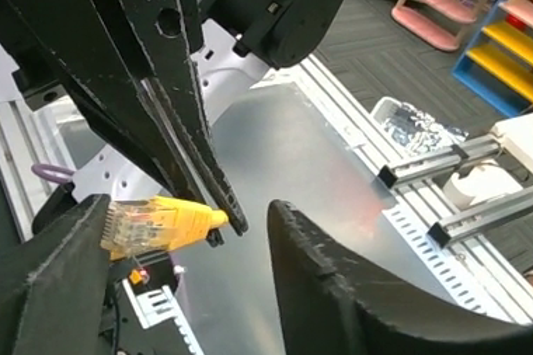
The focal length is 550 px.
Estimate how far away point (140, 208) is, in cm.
14.3
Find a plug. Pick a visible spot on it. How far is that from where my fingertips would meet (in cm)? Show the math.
Where the fingertips would meet: pixel (190, 213), depth ≈ 14.9 cm
Plug: pixel (160, 222), depth ≈ 14.3 cm
Ahead = object depth − fingertip depth = 14.3 − 14.9 = -0.6 cm
Right of the fingertips ≈ -0.8 cm
Down from the fingertips ≈ 0.2 cm
Total distance = √(ahead² + right² + down²) = √((-0.6)² + (-0.8)² + 0.2²) = 1.0 cm
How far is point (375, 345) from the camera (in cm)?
6.4
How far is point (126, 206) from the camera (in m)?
0.14
